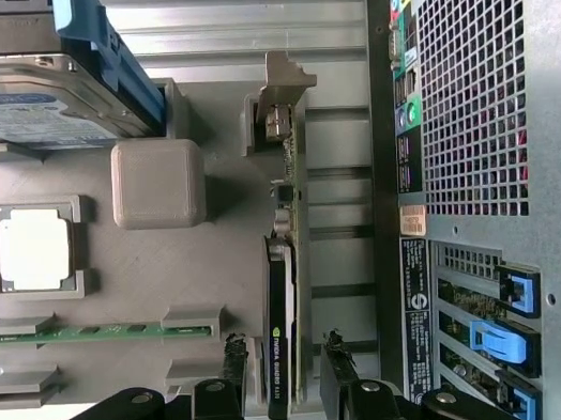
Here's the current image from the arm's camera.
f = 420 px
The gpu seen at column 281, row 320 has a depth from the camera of 20.2 centimeters.
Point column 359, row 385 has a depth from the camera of 10.5 centimeters.
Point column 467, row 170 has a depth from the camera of 18.8 centimeters.
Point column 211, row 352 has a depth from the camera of 27.4 centimeters.
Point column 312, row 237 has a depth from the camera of 28.5 centimeters.
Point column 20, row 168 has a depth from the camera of 26.7 centimeters.
